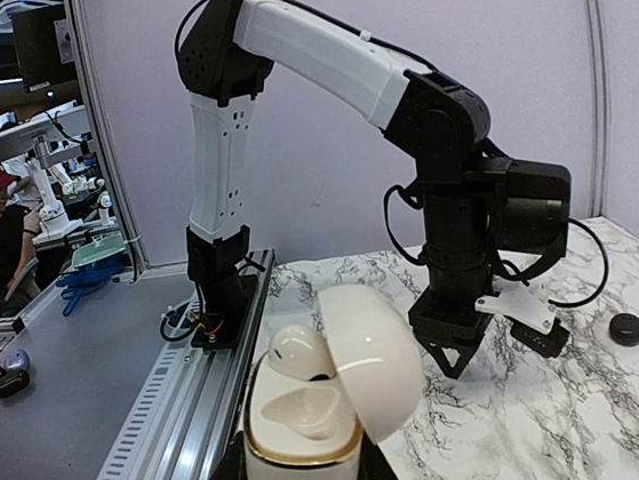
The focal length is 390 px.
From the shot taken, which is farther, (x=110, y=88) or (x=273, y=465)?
(x=110, y=88)

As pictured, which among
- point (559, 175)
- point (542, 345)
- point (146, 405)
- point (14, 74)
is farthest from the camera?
point (14, 74)

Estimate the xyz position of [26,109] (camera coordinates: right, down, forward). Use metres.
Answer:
(-3.549, -1.633, 3.703)

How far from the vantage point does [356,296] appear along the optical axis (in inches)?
3.58

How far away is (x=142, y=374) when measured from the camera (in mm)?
474

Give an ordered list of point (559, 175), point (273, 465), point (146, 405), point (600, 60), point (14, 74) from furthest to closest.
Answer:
point (14, 74) → point (600, 60) → point (146, 405) → point (559, 175) → point (273, 465)

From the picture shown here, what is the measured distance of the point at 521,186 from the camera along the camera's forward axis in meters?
0.267

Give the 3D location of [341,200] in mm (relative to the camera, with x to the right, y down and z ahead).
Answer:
(42, -76, 756)

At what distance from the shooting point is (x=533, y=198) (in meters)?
0.265

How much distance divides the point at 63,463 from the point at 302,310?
1.275ft

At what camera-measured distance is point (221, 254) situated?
1.704ft

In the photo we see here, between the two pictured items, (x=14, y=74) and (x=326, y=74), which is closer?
(x=326, y=74)

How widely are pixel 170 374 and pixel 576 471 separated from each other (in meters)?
0.471

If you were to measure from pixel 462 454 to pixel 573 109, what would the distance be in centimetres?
72.3

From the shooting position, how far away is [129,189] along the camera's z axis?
0.741 metres

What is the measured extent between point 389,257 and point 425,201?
38.1cm

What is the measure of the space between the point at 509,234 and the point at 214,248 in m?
0.365

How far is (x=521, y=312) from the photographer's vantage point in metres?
0.313

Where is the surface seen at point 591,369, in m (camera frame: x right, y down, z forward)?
(0.305, 0.141, 0.351)

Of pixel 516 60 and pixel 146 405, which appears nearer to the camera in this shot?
pixel 146 405

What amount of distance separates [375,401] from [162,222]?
777 mm

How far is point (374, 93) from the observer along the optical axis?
0.293 m

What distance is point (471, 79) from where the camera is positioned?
66.6 centimetres
